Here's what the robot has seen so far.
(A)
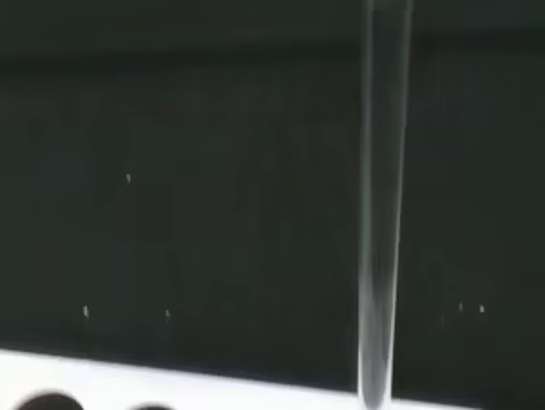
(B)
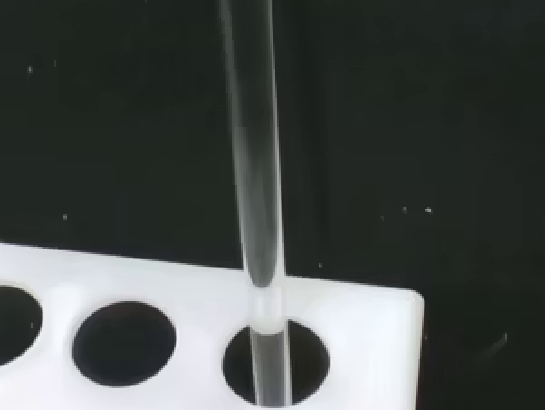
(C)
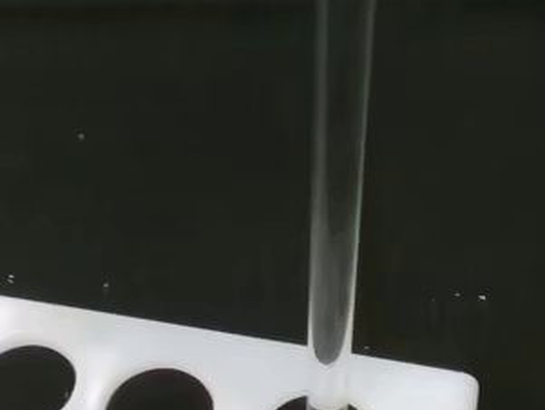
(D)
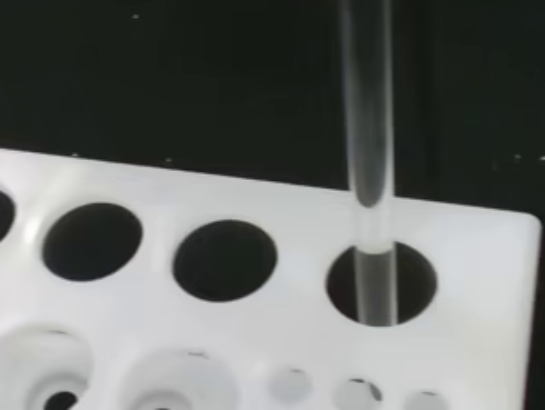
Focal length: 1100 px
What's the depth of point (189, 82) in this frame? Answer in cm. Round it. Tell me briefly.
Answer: 37 cm, roughly.
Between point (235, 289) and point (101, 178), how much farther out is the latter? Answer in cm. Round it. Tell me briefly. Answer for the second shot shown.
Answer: It's 13 cm farther away.
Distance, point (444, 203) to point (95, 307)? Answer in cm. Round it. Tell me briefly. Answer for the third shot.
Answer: Looks like 12 cm.
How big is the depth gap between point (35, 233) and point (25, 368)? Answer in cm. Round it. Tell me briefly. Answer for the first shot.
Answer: That's about 14 cm.
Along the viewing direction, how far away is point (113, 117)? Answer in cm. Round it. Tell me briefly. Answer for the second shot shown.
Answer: The camera is 38 cm from point (113, 117).
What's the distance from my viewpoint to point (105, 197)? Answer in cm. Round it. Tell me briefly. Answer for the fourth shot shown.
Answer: I'd say 23 cm.
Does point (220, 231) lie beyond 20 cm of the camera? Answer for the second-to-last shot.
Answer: Yes
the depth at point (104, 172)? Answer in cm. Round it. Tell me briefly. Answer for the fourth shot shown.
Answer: That's 24 cm.
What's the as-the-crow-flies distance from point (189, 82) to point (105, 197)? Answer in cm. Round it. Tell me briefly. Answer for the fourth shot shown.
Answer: Looks like 15 cm.
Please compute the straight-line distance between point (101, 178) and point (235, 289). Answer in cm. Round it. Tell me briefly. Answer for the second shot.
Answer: Close to 15 cm.
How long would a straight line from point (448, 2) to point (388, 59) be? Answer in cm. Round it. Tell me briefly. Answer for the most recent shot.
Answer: The distance is about 4 cm.
